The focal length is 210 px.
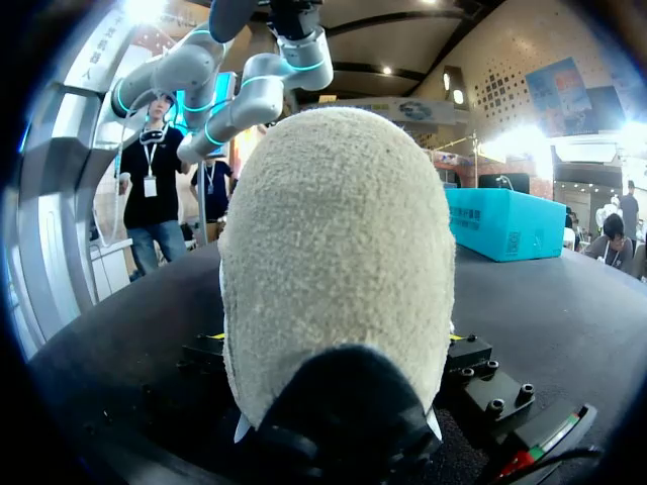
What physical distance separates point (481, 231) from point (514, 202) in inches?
4.14

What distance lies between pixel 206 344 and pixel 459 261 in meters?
0.39

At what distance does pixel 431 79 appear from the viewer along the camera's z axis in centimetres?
458.9

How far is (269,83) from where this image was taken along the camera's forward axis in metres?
0.33

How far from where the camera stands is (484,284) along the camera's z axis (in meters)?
0.24

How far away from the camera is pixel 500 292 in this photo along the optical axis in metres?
0.21

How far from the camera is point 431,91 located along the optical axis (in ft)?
15.62

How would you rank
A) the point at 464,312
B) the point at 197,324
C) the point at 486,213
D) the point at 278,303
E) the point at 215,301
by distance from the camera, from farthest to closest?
the point at 486,213 → the point at 215,301 → the point at 464,312 → the point at 197,324 → the point at 278,303

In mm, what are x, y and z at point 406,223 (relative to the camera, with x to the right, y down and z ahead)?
(16, -6, 47)

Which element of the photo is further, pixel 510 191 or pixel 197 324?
pixel 510 191

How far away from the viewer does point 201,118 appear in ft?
1.55

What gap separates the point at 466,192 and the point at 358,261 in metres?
0.51

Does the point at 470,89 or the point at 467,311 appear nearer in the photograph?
the point at 467,311

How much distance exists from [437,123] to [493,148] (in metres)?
1.82

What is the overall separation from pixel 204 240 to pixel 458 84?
282.76 inches

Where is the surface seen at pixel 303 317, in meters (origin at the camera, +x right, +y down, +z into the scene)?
(-0.007, 0.015, 0.043)

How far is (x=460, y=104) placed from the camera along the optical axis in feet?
14.31

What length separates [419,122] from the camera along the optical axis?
17.202 ft

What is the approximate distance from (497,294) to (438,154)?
21.726 feet

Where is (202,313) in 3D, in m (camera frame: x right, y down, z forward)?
(-0.137, 0.066, 0.177)

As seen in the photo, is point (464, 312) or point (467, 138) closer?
point (464, 312)

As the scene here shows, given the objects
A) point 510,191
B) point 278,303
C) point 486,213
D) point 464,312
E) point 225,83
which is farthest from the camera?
point 225,83

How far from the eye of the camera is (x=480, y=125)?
422.8cm
